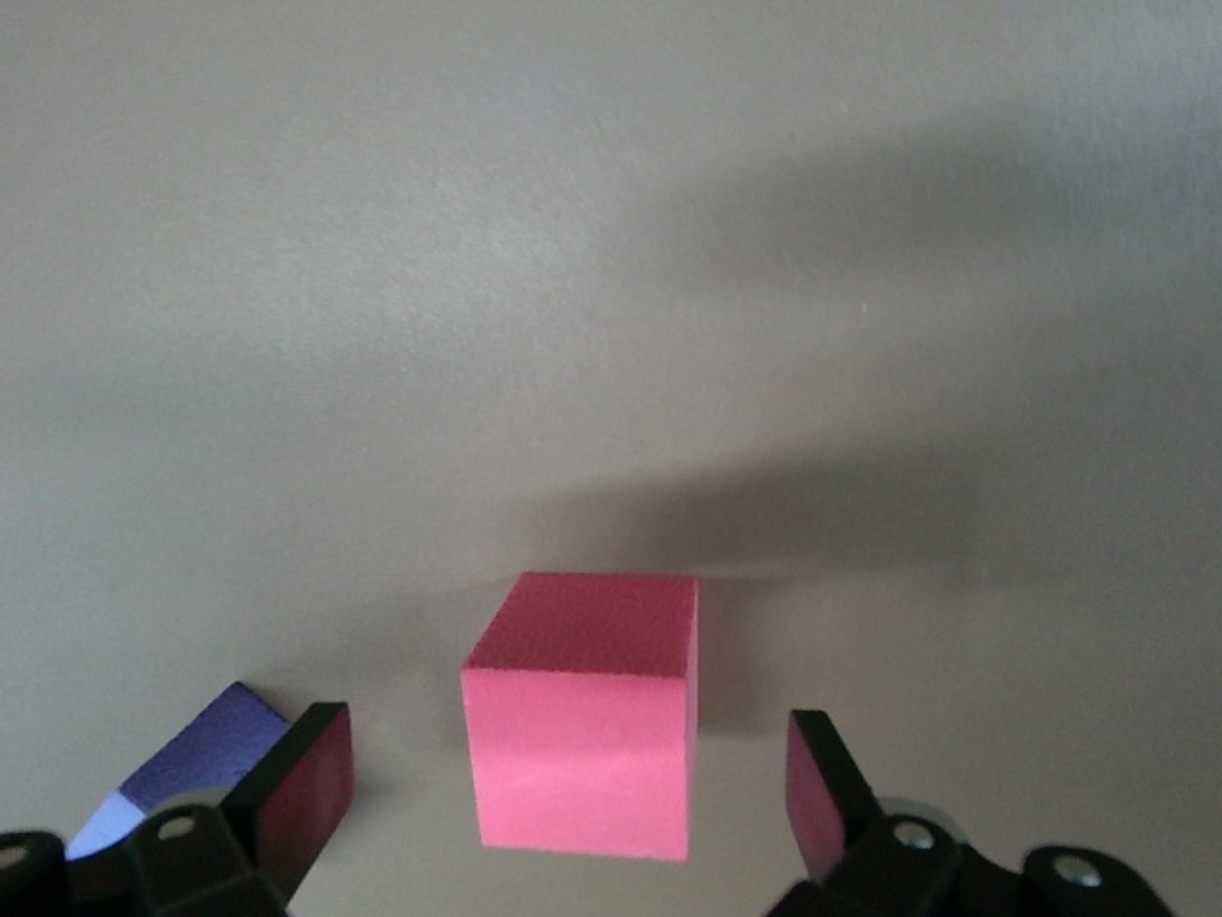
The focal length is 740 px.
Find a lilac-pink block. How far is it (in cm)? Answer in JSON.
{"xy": [579, 677], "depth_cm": 19.1}
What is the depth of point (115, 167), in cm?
22.9
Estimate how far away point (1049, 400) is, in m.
0.21
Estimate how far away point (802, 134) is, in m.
0.20
